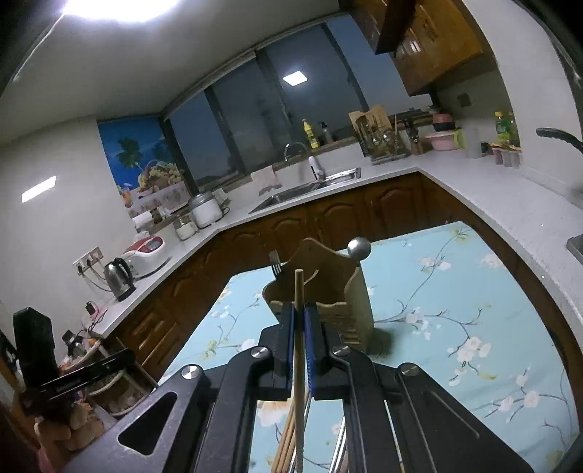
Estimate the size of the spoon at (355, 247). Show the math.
Physical span ≈ 3.6 cm
Edges: (347, 246), (371, 251)
Span in pixels = √((371 − 347)² + (251 − 246)²) = 25 px
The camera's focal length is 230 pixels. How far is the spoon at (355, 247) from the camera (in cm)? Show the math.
Distance = focal length × physical span / span in pixels = 230 × 3.6 / 25 = 33.1 cm
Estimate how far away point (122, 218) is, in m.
1.373
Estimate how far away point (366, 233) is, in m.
1.335
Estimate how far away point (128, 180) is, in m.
1.547
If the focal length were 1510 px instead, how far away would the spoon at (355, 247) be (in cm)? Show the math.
Distance = focal length × physical span / span in pixels = 1510 × 3.6 / 25 = 217.4 cm
